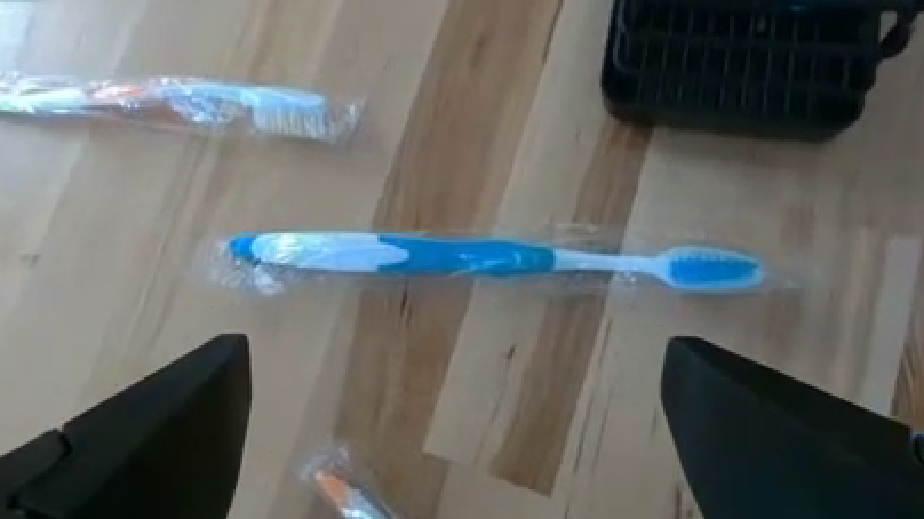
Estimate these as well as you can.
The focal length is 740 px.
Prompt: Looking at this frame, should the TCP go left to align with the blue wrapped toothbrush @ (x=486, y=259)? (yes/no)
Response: No.

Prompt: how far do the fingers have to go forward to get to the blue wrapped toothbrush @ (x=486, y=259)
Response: Approx. 14 cm.

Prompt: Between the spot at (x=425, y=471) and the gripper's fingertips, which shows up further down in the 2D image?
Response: The spot at (x=425, y=471).

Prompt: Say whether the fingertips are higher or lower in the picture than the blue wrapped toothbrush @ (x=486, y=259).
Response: Lower.

